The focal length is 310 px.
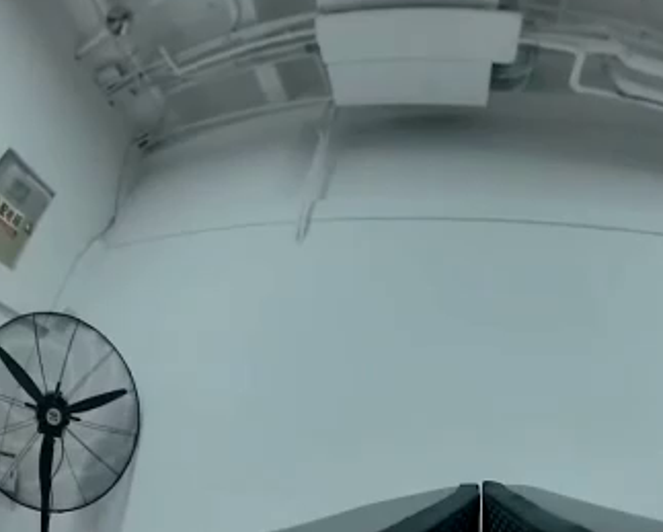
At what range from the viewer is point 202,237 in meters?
1.800

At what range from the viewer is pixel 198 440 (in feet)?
3.796

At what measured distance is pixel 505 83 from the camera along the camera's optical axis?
151.0cm

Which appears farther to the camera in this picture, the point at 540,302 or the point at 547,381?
the point at 540,302

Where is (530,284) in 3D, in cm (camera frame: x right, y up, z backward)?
(74.5, -4.8, -102.0)

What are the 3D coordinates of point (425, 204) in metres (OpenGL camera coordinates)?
(0.418, 0.297, -1.418)

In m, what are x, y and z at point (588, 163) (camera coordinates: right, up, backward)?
(1.305, 0.648, -1.295)

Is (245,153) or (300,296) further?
(245,153)

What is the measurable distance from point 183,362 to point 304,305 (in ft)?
1.981

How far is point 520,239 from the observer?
1.151 meters

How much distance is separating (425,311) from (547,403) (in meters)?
0.554

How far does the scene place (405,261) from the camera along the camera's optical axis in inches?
49.92

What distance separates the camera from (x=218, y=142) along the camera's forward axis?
2345 millimetres

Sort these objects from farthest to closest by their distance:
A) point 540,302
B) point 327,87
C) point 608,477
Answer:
point 327,87
point 540,302
point 608,477

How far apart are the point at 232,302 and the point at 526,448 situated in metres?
1.315

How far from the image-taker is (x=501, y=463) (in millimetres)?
721

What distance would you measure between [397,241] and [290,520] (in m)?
1.138

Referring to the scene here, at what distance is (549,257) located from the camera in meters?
1.055

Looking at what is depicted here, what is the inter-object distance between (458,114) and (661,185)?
1.305m

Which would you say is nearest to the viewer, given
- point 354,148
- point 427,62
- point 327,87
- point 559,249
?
point 559,249

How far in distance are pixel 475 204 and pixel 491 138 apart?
1.881 feet

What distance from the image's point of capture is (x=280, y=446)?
1.024 m

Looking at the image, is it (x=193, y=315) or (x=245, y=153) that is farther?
(x=245, y=153)
